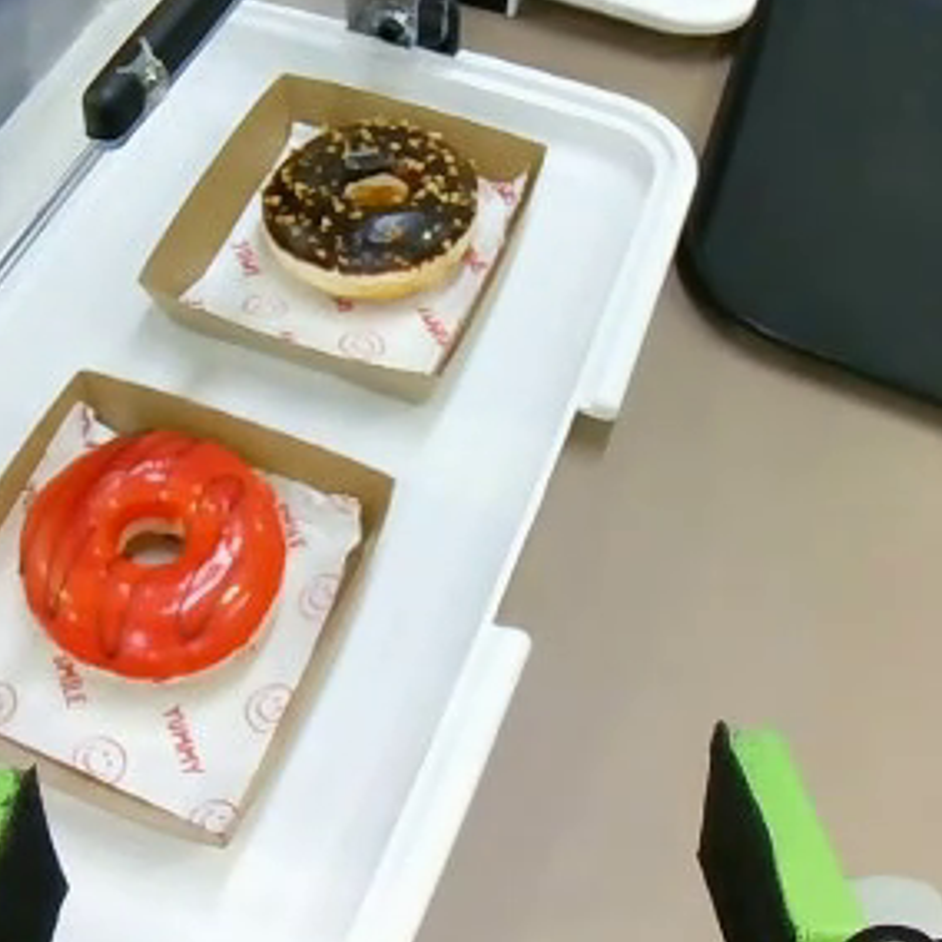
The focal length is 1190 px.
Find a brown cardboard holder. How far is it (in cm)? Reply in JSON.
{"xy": [134, 406], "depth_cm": 44.9}
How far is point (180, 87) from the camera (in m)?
0.583
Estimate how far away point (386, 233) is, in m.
0.496
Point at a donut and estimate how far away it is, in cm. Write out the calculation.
Pixel: (127, 615)
Endpoints: (21, 557), (283, 557)
Apparent size = 283 − 21 = 262 px
Physical size ≈ 9.1 cm
Depth = focal length × physical size ÷ apparent size = 1190 × 9.1 ÷ 262 = 41.3 cm
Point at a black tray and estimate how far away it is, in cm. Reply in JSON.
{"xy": [930, 213], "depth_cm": 53.5}
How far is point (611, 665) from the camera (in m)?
0.417
